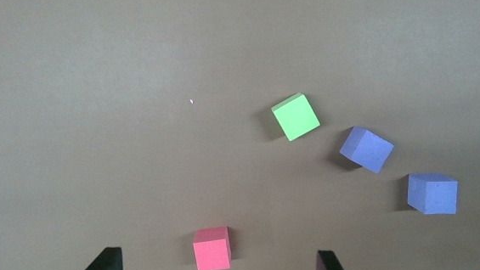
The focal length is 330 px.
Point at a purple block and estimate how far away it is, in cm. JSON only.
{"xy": [365, 148], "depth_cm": 57.5}
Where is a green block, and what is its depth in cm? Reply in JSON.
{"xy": [295, 115], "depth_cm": 56.4}
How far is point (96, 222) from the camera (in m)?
0.65
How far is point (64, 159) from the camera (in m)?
0.63
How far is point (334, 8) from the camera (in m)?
0.59
